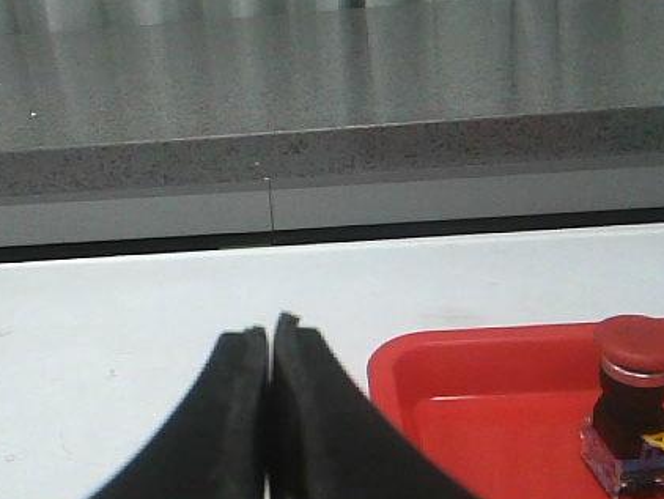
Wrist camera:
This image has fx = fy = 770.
Operator: Distance of the spot at (92, 241) from the lens? Answer in a sentence.
Robot: From the lens, the spot at (92, 241) is about 636 millimetres away.
Operator: How far is the spot at (656, 274) from me, looking through this camera? Answer in a sentence.
Robot: From the lens, the spot at (656, 274) is about 560 millimetres away.
Operator: Which is closer: the spot at (252, 391), the spot at (181, 11)? Answer in a sentence.
Robot: In this photo, of the spot at (252, 391) and the spot at (181, 11), the one closer to the camera is the spot at (252, 391).
Operator: Depth of the spot at (447, 293) from the viewer? Answer in a sentence.
Robot: The estimated depth of the spot at (447, 293) from the camera is 551 millimetres.
Operator: What's the camera depth reading for the spot at (246, 219)? Answer in a sentence.
Robot: The spot at (246, 219) has a depth from the camera of 632 millimetres.
Operator: Work out how far the spot at (181, 11) is from the spot at (656, 274). Answer in a sentence.
Robot: The spot at (181, 11) and the spot at (656, 274) sit about 850 millimetres from each other.
Operator: From where this photo was taken, how far away is the spot at (222, 298)? Answer in a sentence.
Robot: The z-distance from the camera to the spot at (222, 298) is 560 millimetres.
